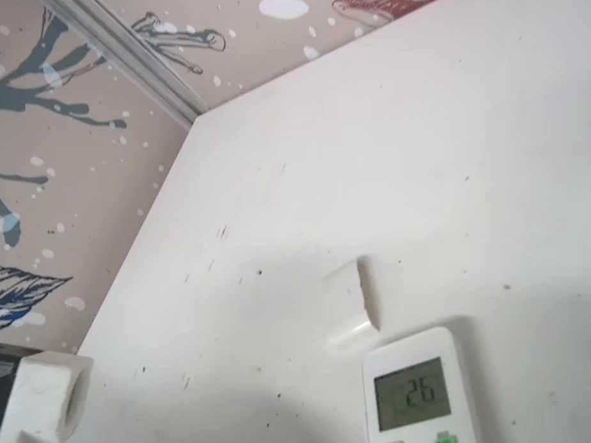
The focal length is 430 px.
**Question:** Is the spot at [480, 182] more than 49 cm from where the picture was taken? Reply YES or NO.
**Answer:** NO

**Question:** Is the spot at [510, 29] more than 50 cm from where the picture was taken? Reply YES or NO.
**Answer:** NO

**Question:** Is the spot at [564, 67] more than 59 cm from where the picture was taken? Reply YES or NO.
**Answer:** NO

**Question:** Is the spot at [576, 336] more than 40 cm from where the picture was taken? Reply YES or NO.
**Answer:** NO

